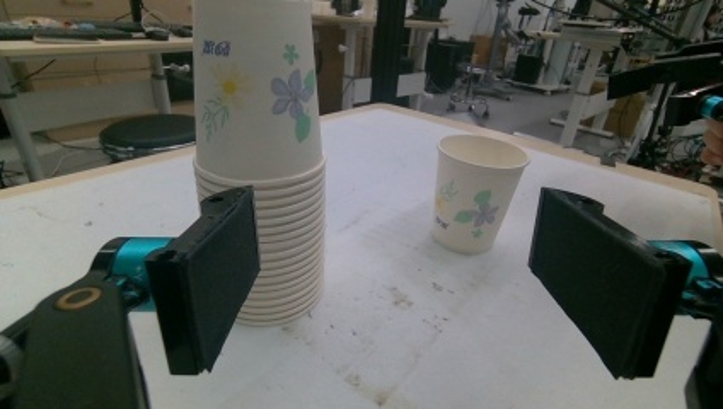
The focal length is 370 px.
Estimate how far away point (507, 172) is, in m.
0.26
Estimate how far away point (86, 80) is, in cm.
169.2
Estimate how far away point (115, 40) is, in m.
1.26
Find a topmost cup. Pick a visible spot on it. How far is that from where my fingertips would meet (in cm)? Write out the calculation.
Where the fingertips would meet: at (395, 224), depth ≈ 11.2 cm
Topmost cup: at (254, 67), depth ≈ 15.7 cm
Ahead = object depth - fingertip depth = 15.7 - 11.2 = 4.5 cm
Right of the fingertips ≈ -5.6 cm
Down from the fingertips ≈ -6.5 cm
Total distance = √(ahead² + right² + down²) = √(4.5² + (-5.6)² + (-6.5)²) = 9.7 cm
